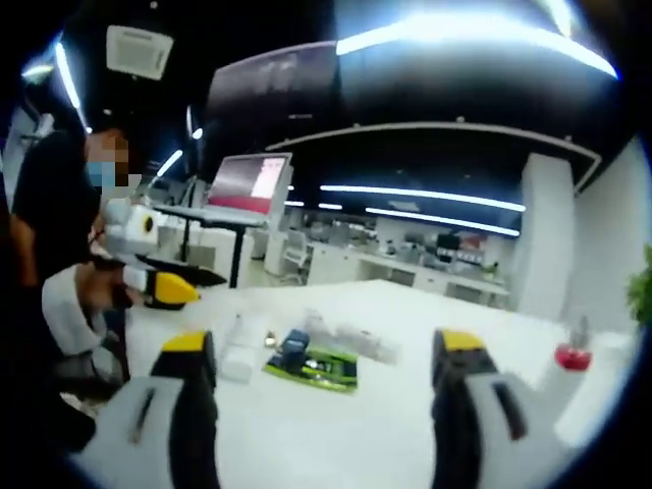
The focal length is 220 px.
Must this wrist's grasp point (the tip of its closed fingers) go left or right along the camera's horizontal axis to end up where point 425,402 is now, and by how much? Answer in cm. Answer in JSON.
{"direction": "right", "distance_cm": 11.5}

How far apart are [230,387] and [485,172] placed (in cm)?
418.0

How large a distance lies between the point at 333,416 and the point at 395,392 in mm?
97

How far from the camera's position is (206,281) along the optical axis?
0.275 m

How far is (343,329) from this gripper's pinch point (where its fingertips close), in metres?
0.235

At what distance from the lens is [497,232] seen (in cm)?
375.3

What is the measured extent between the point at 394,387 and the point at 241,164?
2.739 ft

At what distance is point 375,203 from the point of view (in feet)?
16.292

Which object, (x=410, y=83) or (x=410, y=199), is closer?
(x=410, y=83)

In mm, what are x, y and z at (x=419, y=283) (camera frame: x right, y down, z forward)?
(1087, 480, 2236)

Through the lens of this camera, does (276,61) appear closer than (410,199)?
Yes

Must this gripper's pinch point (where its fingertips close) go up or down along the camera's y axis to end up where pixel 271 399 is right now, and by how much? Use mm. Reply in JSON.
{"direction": "down", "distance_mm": 109}

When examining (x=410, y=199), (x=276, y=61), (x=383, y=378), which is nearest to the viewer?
(x=383, y=378)

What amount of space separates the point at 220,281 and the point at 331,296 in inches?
16.20

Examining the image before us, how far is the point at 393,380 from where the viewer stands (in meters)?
0.240

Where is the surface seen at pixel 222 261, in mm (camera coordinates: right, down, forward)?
(-974, 189, 1887)

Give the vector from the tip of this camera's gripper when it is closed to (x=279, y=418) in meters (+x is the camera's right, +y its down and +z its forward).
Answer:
(-0.053, 0.112, 0.020)

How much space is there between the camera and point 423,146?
3020 mm

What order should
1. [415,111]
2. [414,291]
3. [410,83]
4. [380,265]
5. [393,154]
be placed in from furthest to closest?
[393,154], [380,265], [415,111], [410,83], [414,291]

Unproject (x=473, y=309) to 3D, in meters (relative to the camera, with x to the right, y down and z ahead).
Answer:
(0.650, 0.294, 0.730)

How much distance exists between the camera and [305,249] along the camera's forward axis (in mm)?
3509

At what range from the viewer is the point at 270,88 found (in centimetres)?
60.9

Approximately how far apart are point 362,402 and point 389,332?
0.255 meters

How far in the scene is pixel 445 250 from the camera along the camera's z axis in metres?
4.501

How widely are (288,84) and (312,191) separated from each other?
4.757 metres

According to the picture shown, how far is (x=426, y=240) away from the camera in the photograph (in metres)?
4.787
